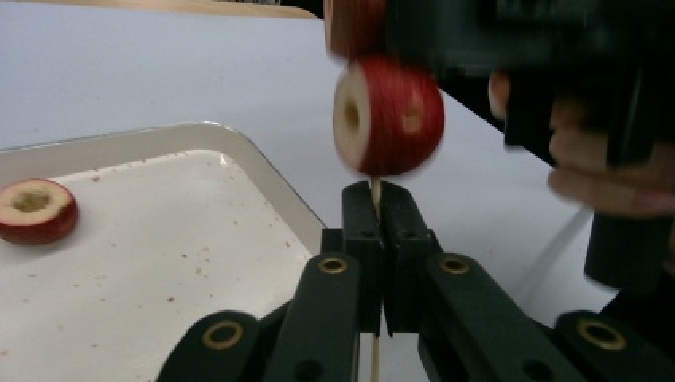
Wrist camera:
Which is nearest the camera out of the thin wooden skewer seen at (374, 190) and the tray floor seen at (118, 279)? The thin wooden skewer
